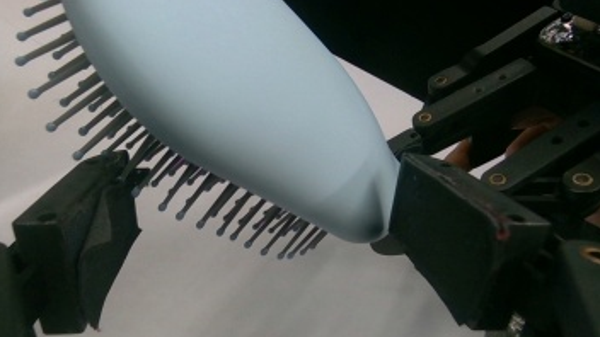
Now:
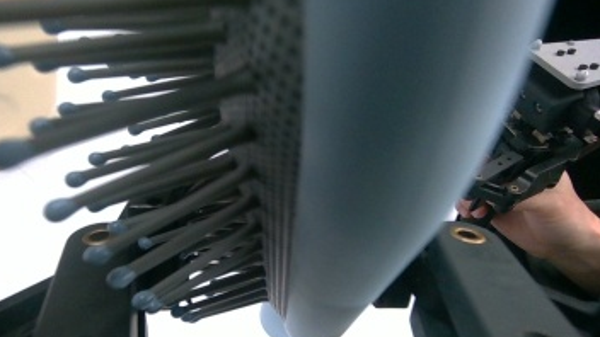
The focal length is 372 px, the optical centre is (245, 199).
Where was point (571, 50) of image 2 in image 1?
out of view
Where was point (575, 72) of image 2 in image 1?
out of view
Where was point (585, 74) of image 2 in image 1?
out of view
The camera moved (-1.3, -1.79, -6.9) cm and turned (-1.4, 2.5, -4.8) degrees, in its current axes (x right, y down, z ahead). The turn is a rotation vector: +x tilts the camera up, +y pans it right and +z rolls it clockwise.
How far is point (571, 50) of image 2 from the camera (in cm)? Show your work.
Same point in image 1: out of view, so can't triangulate
Depth: about 25.3 cm
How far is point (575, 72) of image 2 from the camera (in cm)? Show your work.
Same point in image 1: out of view, so can't triangulate
Depth: about 23.9 cm
